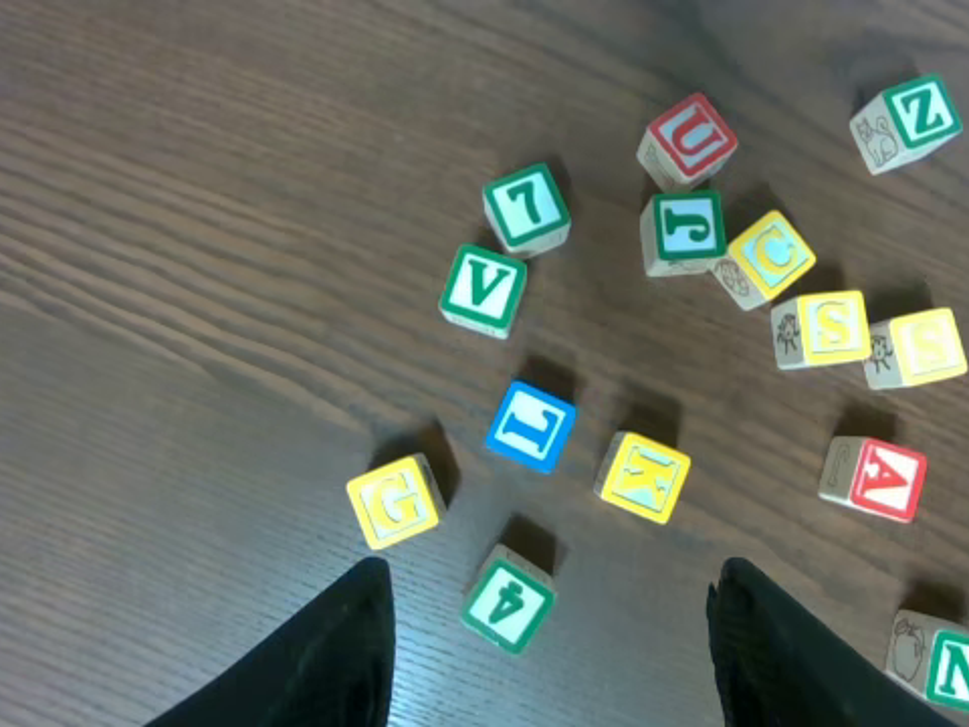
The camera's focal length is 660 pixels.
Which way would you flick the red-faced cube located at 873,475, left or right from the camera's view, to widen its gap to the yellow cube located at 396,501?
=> right
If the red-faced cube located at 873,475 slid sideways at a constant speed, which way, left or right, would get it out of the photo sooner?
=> right
